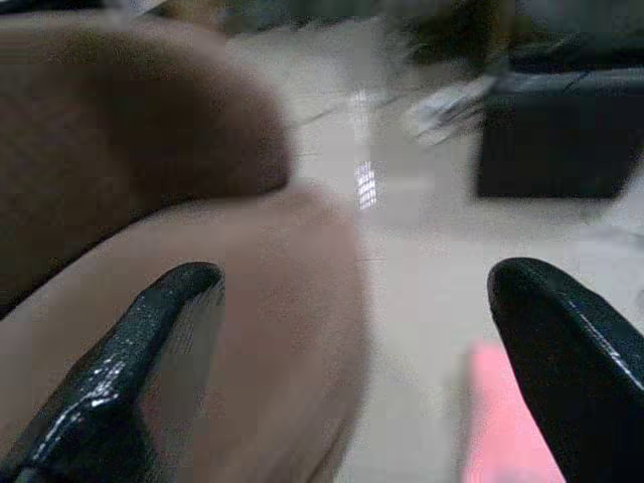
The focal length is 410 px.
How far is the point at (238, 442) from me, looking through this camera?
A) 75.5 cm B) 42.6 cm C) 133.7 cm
B
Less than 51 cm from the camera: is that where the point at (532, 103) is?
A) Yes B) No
B
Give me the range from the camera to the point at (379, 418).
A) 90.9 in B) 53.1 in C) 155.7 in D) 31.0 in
D
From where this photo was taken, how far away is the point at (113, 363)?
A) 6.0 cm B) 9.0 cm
A
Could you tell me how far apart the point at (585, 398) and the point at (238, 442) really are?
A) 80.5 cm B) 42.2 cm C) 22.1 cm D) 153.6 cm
B
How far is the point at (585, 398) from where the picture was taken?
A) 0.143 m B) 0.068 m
B
